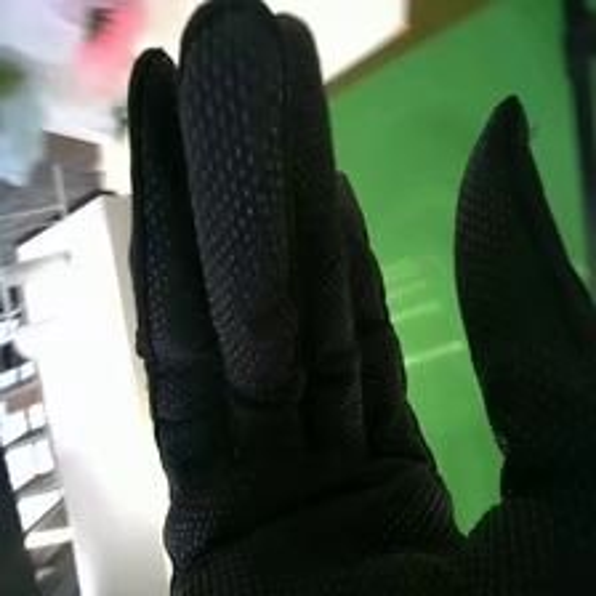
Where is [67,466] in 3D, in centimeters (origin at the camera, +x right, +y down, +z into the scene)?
(-228.2, 94.1, 291.5)

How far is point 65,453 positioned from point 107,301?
1.00m

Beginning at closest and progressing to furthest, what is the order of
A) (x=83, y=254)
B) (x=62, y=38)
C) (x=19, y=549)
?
(x=62, y=38), (x=19, y=549), (x=83, y=254)

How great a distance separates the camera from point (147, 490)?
2.80 m

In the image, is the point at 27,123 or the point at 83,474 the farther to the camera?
the point at 83,474

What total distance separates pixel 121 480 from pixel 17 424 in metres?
1.79

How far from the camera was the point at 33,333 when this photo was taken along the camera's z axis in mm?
2518

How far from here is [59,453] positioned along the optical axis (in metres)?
2.92

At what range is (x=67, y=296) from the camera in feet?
9.14

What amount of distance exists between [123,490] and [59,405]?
0.79m

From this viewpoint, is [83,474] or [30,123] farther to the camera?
[83,474]

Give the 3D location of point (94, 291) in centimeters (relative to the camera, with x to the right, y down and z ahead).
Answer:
(-191.3, -2.5, 276.3)

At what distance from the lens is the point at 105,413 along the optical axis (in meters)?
2.82

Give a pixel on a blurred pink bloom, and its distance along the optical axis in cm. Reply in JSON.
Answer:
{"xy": [110, 43], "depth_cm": 16.5}

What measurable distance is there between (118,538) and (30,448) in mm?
1602

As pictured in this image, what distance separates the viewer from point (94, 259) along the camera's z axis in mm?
2744

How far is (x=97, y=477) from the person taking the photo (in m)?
2.87

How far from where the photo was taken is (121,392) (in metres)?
2.79
